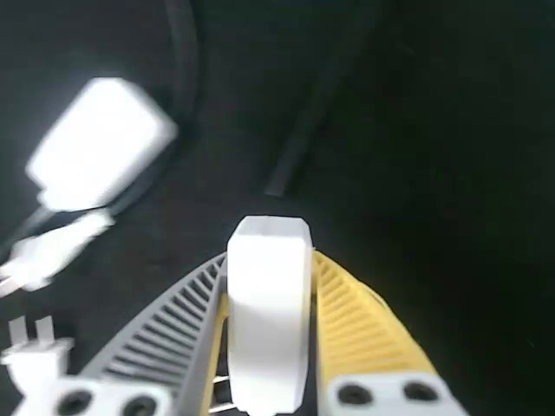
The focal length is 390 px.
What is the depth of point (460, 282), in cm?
16.1
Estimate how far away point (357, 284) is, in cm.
11.0
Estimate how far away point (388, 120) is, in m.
0.16
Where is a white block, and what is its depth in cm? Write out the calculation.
Location: (267, 333)
Endpoints: (229, 315), (310, 315)
Size in the image = 310 - 229 = 81 px
Actual size ~ 2.2 cm
Distance from the camera = focal length * actual size / size in the image = 390 * 2.2 / 81 = 10.6 cm
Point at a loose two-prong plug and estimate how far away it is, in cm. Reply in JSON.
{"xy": [35, 365], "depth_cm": 17.2}
